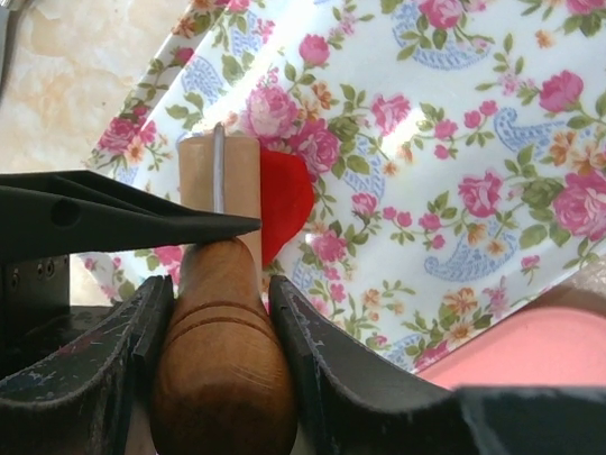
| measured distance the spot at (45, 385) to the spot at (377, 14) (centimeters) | 21.5 |
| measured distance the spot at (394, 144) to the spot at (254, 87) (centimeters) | 8.0 |
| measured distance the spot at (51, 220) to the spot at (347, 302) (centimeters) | 17.2 |
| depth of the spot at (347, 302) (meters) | 0.264 |
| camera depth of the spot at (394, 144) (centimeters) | 23.8 |
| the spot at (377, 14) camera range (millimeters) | 228 |
